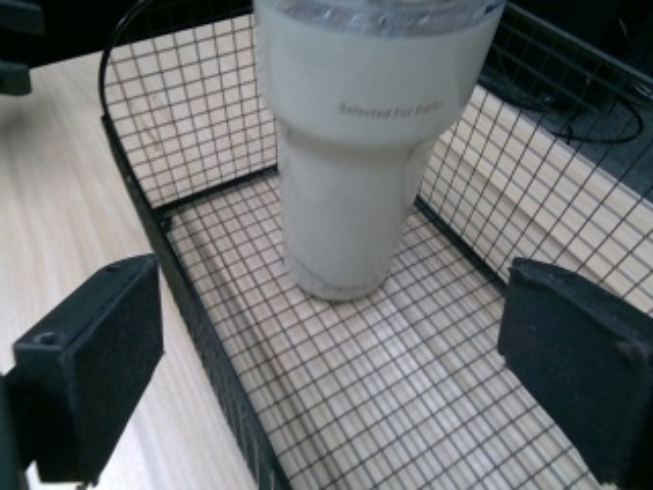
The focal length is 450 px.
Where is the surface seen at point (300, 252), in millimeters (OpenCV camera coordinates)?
(-16, 4, 272)

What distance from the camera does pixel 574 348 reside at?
0.079 m

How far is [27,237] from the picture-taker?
0.321m

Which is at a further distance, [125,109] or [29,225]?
[125,109]

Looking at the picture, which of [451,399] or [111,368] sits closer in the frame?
[111,368]

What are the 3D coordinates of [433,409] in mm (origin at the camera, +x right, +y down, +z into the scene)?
(63, 98, 269)

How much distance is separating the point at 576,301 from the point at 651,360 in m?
0.016

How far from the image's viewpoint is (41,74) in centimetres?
45.4

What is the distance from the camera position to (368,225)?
238 millimetres

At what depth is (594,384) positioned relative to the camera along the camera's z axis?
0.075m

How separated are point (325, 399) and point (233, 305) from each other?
0.291ft

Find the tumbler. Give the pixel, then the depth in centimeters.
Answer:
[360, 154], 19.2 centimeters

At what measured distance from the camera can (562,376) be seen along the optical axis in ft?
0.271

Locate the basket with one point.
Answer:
(164, 246)

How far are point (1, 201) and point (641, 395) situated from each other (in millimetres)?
420

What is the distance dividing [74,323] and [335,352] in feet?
0.765

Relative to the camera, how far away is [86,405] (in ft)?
0.211

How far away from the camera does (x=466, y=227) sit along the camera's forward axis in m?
0.364

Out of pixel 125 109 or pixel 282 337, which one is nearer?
pixel 282 337
